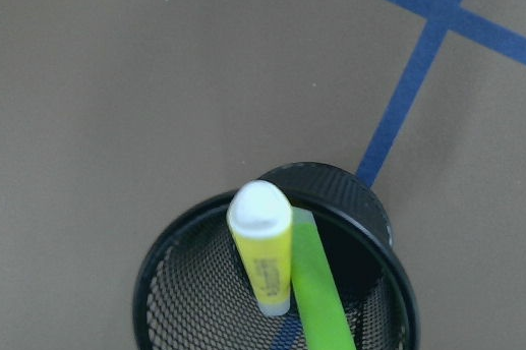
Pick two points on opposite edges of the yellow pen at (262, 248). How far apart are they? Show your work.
Real span ≈ 1.5 cm
Opposite edges: (237, 248), (291, 248)
Apparent span = 291 − 237 = 54 px
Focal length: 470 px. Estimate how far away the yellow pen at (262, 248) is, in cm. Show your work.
Depth = focal length × real span ÷ apparent span = 470 × 1.5 ÷ 54 = 13.1 cm
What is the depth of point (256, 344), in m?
0.214
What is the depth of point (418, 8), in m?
0.206
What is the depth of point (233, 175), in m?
0.233
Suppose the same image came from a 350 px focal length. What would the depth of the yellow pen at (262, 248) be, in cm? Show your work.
Depth = focal length × real span ÷ apparent span = 350 × 1.5 ÷ 54 = 9.7 cm
